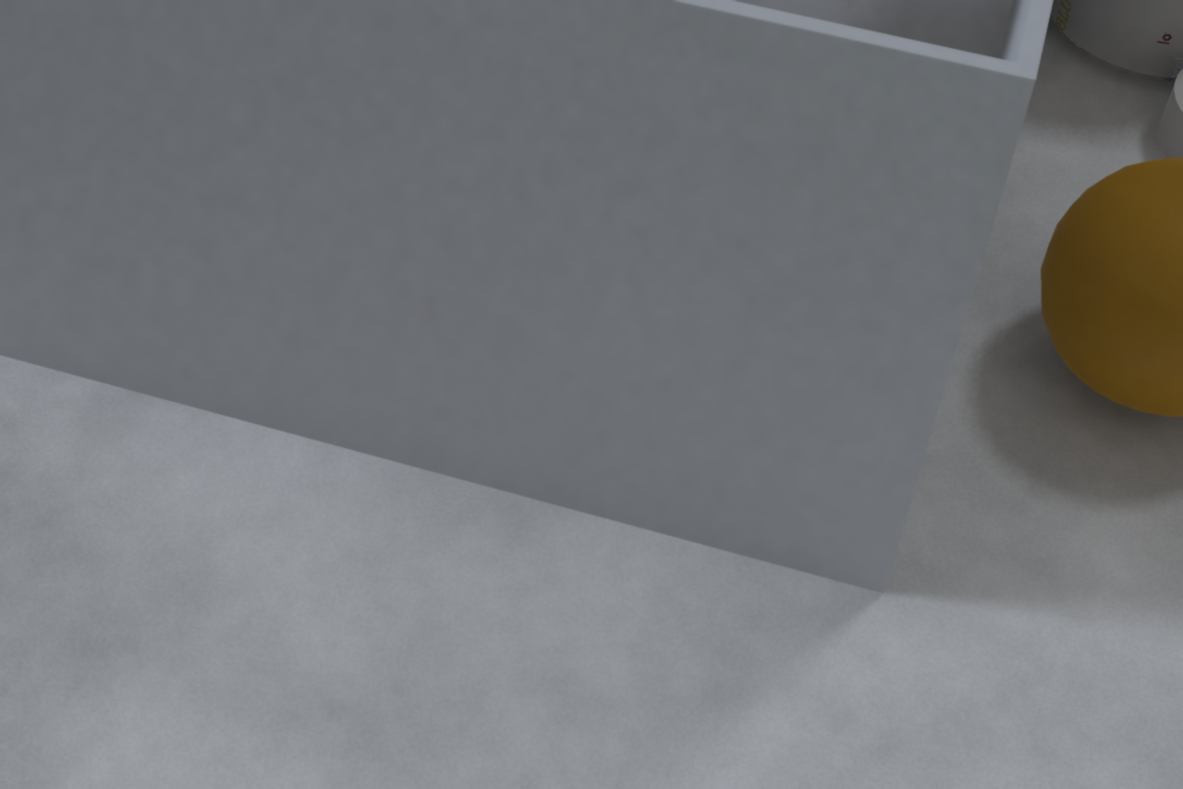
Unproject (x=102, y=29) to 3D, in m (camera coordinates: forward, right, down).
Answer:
(0.398, -0.110, -0.082)

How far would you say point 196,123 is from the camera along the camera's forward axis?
41.1 cm

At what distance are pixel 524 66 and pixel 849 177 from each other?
0.071 metres

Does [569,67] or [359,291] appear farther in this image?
[359,291]

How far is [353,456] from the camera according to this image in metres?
0.485

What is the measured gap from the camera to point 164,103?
0.410 meters

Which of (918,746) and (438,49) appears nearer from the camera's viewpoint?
(438,49)

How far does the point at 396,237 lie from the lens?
42.0 centimetres

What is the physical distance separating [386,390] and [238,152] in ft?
0.260

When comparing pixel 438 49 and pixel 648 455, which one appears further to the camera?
pixel 648 455

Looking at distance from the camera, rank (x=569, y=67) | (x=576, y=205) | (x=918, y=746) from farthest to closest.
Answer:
1. (x=918, y=746)
2. (x=576, y=205)
3. (x=569, y=67)

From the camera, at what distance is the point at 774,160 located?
368 mm

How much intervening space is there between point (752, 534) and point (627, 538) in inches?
1.34

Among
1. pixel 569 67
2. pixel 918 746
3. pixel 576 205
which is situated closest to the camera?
pixel 569 67

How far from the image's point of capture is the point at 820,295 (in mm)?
392

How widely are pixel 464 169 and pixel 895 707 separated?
171mm

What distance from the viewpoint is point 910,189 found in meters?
0.363

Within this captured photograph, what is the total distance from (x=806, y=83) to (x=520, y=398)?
0.131m

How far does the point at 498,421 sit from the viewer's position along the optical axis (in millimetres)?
459

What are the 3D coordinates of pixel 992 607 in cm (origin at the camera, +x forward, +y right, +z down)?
(46.2, 10.4, 5.6)

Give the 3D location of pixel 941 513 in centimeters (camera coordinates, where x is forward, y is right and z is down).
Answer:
(48.2, 9.5, 3.2)

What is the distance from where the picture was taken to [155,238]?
1.463ft

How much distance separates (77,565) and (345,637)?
0.073 m
